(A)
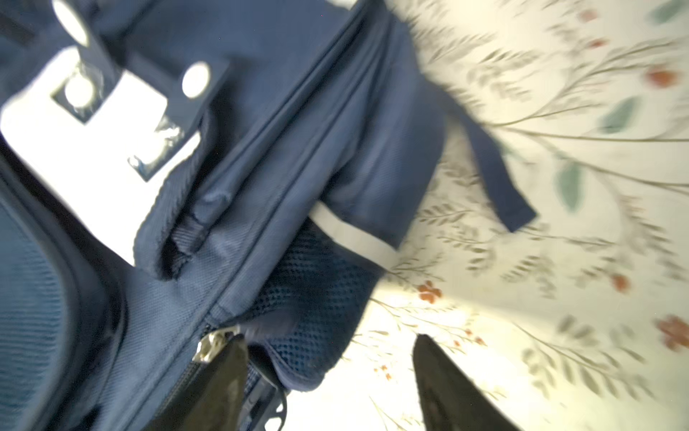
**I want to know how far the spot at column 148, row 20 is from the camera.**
Approximately 14 cm

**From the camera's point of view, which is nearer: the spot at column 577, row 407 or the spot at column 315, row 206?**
The spot at column 315, row 206

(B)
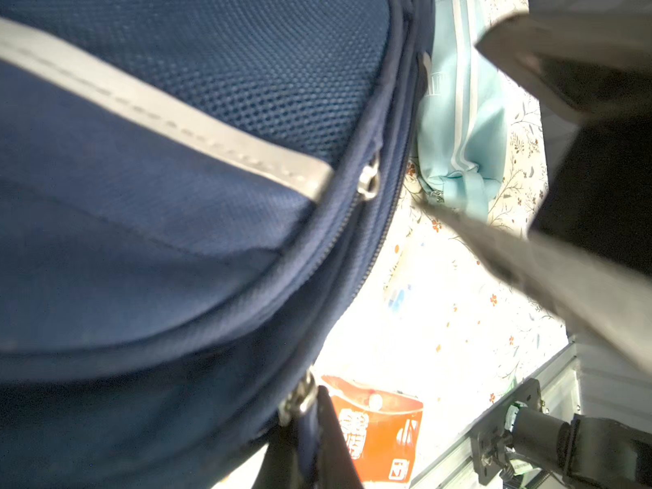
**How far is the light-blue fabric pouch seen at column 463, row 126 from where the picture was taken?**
Approximately 31 cm

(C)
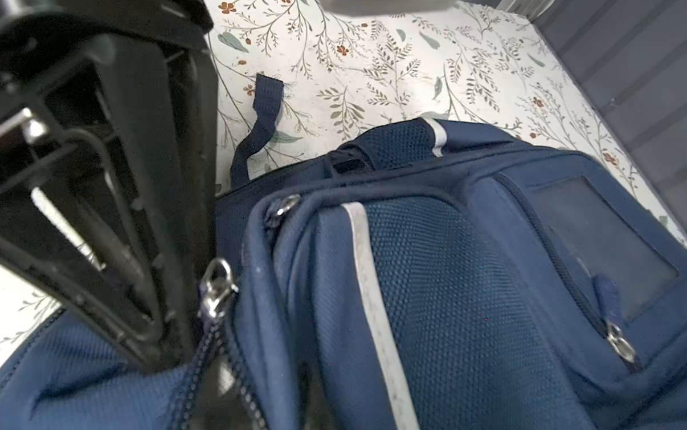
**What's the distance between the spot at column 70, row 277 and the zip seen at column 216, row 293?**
Approximately 4 cm

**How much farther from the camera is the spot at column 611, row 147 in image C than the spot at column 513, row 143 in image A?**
32 cm

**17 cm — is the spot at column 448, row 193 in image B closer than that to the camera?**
No

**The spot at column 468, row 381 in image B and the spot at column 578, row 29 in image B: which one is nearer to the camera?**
The spot at column 578, row 29 in image B

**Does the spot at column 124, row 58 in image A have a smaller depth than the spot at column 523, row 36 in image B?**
No

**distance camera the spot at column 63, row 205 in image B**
Approximately 5 cm

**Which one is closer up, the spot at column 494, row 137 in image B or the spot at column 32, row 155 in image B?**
The spot at column 32, row 155 in image B

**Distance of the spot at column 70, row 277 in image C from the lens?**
Approximately 9 cm

